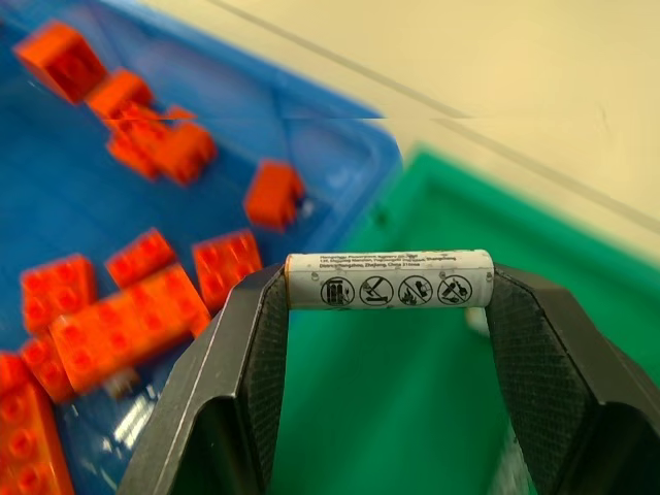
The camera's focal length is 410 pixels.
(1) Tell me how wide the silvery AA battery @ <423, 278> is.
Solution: 0.5 inches.
